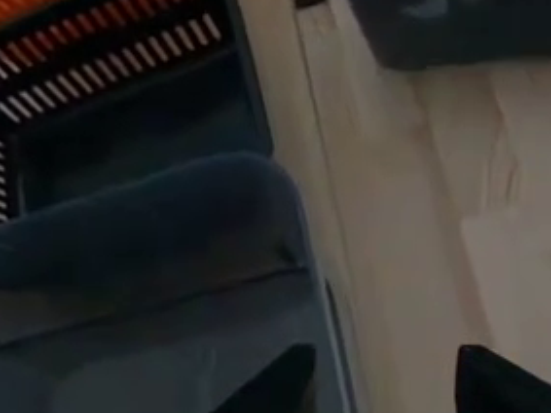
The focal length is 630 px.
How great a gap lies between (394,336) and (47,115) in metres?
0.23

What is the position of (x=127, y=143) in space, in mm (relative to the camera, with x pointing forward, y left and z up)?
(319, 71, 30)

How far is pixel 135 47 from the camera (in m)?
0.31

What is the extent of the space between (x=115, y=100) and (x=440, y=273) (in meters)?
0.21

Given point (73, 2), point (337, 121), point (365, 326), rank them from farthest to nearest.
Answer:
point (337, 121) > point (365, 326) > point (73, 2)

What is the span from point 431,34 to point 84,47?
0.671 ft

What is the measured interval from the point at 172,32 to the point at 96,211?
0.11 m

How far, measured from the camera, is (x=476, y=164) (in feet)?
1.34

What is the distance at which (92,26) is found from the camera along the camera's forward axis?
299 mm

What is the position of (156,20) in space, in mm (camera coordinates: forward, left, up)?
(301, 53, 83)

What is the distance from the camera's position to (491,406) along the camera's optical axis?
8.2 centimetres

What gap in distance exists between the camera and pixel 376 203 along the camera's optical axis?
1.379ft

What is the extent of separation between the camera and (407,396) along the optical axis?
0.36m

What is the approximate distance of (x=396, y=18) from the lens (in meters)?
0.39

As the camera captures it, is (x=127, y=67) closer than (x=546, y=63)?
Yes

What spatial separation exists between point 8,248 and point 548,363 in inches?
11.22

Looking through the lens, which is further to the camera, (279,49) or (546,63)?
(546,63)

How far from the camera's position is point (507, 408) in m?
0.08

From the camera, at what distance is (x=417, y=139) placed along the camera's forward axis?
429mm

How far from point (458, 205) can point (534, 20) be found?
0.12 meters

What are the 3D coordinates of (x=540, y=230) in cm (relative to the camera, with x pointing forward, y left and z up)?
(37.7, -16.4, -1.5)

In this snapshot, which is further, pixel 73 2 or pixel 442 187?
pixel 442 187

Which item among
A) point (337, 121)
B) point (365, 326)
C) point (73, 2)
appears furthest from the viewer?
point (337, 121)
